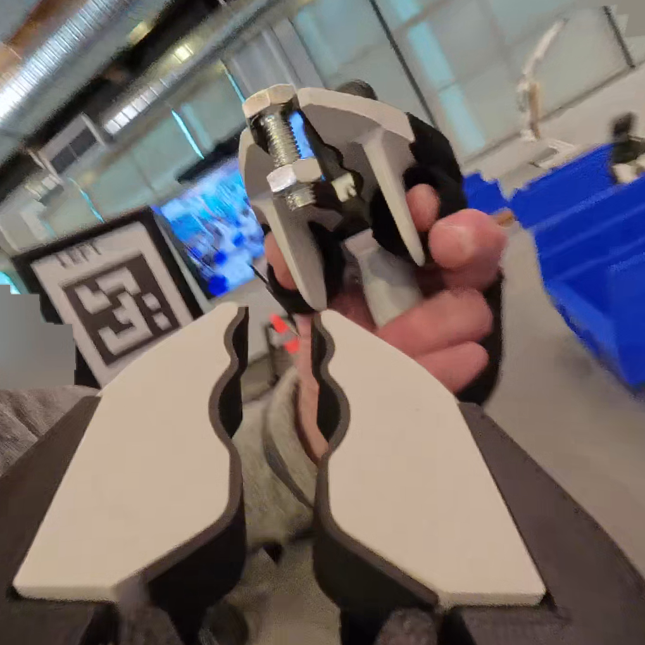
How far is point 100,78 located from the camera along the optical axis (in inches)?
174.30

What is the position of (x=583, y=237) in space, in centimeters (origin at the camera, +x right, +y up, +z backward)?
(23.6, 7.6, -49.9)

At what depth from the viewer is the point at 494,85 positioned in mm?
4761

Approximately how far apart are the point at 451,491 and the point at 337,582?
0.022m

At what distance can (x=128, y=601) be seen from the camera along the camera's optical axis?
0.060m

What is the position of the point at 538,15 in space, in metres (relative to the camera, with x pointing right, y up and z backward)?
(1.756, 2.532, -4.566)

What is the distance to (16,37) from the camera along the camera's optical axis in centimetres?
349.2

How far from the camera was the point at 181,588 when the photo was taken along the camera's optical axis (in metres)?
0.066

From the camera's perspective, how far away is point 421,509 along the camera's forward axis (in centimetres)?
7.5

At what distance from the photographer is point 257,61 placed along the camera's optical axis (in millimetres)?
4765

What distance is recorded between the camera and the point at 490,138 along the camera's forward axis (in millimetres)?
4862

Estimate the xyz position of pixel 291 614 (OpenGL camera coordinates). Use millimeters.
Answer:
(-22, -194, -326)

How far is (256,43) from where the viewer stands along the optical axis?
4.719 metres
